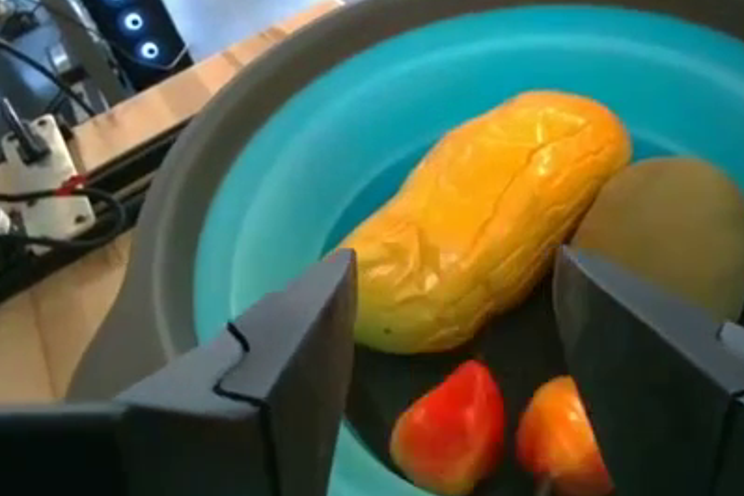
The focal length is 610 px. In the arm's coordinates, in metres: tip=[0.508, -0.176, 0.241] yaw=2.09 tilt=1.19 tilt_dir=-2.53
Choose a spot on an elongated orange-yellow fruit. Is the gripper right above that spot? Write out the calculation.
Elongated orange-yellow fruit: at (493, 219)
Spot straight below the gripper: (515, 455)
Gap right in the picture ~ 0.003 m
Gap up in the picture ~ 0.056 m
Picture right, in the arm's axes = (cos(yaw), sin(yaw)) = (cos(2.09), sin(2.09)) = (-0.496, 0.868)
Picture up, in the arm's axes = (-sin(yaw), cos(yaw)) = (-0.868, -0.496)
Move = gap right * picture right + gap up * picture up = 0.003 * (-0.496, 0.868) + 0.056 * (-0.868, -0.496) = (-0.050, -0.025) m
New position = tip + move = (0.508, -0.176) + (-0.050, -0.025) = (0.458, -0.201) m
Length of the move = sqrt((-0.050)**2 + (-0.025)**2) = 0.056 m
Lined up (within 0.02 m)? 0.056 >= 0.02, so no
